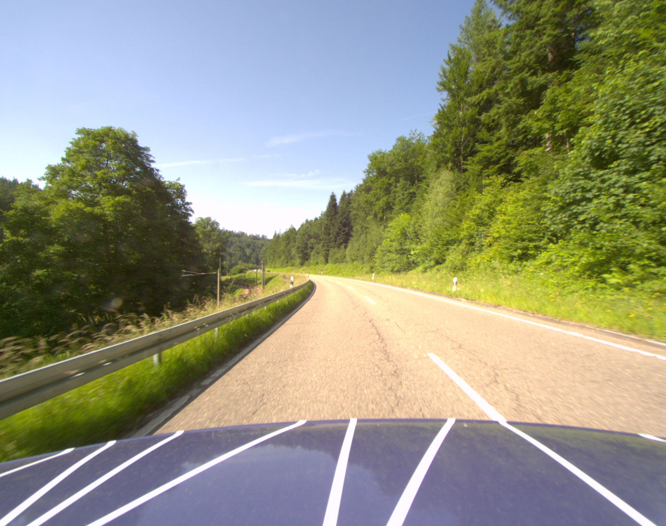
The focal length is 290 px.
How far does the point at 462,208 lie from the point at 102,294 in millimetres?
39882

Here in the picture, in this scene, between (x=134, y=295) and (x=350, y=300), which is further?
(x=134, y=295)

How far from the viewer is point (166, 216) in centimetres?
3639

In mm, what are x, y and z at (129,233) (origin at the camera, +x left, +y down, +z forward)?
(21399, -3041, 32608)

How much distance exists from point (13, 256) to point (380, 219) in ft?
190

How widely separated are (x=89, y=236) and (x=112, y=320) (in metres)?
10.6

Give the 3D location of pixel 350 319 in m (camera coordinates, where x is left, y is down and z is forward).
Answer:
(-0.64, 1.97, 9.89)

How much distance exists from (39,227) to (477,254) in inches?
1534

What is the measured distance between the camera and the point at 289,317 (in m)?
11.1

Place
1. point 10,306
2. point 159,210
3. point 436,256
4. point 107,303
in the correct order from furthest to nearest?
point 159,210 → point 107,303 → point 10,306 → point 436,256

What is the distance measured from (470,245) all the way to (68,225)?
117ft

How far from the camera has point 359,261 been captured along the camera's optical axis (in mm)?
63864

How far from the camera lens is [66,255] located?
29.8 meters

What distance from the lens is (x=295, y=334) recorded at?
8063mm

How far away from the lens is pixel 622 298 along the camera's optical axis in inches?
286

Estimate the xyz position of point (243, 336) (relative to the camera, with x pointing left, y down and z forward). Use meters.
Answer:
(2.09, 1.76, 6.97)

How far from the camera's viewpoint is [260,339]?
7.66 m

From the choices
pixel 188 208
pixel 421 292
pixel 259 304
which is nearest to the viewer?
pixel 259 304

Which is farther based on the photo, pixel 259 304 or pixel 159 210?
pixel 159 210

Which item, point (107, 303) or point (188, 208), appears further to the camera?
point (188, 208)

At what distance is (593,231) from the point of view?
30.9ft

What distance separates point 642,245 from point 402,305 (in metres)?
8.03

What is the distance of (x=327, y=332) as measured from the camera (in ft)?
26.3
